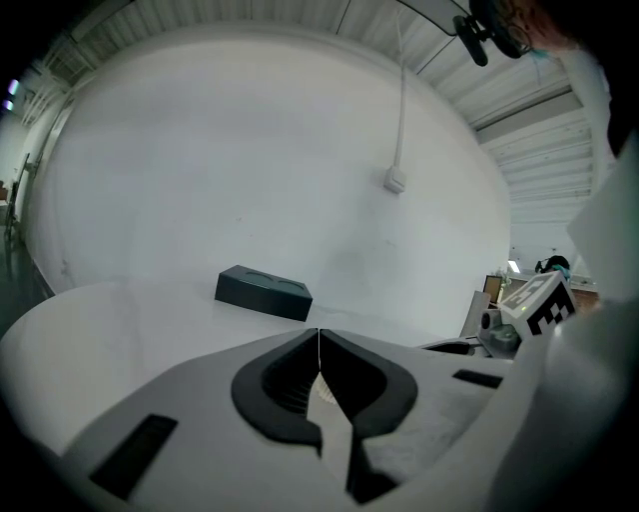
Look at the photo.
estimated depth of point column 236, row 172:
438 millimetres.
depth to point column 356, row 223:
550 millimetres.
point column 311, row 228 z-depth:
513 millimetres.
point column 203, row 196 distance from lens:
419 millimetres.
